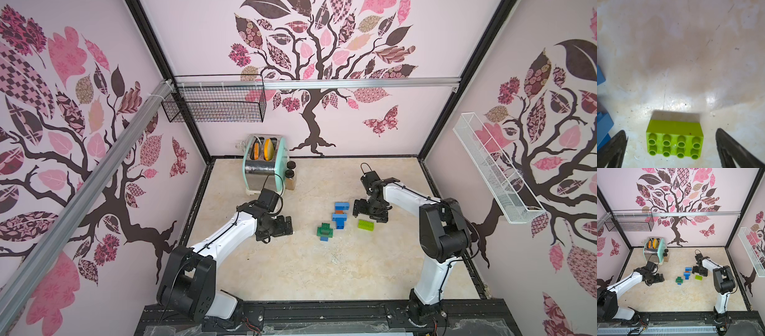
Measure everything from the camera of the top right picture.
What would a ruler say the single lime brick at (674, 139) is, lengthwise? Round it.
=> roughly 6 cm
